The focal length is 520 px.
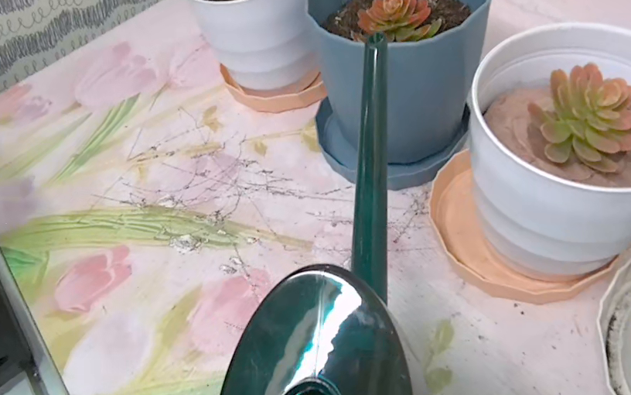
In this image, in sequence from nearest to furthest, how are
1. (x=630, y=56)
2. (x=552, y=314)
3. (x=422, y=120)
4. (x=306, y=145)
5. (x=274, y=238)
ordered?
1. (x=630, y=56)
2. (x=552, y=314)
3. (x=422, y=120)
4. (x=274, y=238)
5. (x=306, y=145)

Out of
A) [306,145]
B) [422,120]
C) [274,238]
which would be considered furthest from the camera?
[306,145]

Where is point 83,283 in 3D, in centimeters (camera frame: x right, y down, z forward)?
(-19.1, 6.7, 42.6)

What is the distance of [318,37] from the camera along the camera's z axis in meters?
0.376

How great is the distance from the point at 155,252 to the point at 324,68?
0.197m

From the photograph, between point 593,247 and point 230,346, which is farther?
point 230,346

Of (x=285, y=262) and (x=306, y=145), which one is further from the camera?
(x=306, y=145)

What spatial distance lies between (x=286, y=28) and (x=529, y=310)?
0.286 metres

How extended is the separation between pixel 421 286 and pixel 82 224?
0.302 meters

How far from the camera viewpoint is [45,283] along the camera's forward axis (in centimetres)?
43.0

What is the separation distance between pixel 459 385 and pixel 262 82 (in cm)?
30.6

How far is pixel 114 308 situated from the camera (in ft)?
1.329

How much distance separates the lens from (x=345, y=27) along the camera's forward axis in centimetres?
42.5

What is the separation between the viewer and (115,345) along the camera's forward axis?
0.385 m

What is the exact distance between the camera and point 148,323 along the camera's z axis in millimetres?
392

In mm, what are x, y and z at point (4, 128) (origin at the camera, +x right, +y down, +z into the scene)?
(-342, -69, 574)

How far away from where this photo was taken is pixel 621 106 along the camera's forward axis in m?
0.297

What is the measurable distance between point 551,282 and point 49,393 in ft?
1.183

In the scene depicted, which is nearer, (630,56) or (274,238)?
(630,56)

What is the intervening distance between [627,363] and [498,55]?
0.188 metres

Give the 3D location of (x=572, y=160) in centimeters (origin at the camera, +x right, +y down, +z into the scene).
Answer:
(15.1, -1.9, 30.5)

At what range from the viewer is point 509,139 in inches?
12.47

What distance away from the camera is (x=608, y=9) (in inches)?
21.01
